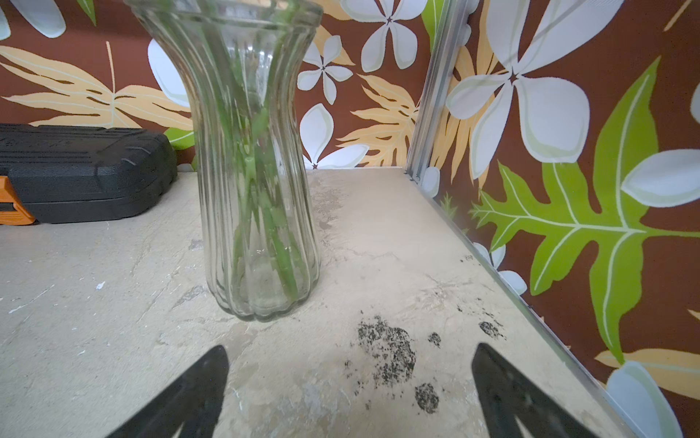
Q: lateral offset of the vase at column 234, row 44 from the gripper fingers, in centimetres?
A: left by 5.4 centimetres
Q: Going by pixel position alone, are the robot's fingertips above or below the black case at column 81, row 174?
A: below
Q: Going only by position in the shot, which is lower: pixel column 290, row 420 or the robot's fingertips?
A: pixel column 290, row 420
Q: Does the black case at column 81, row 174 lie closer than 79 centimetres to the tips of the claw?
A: yes
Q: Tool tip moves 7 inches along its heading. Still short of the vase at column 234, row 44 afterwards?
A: no
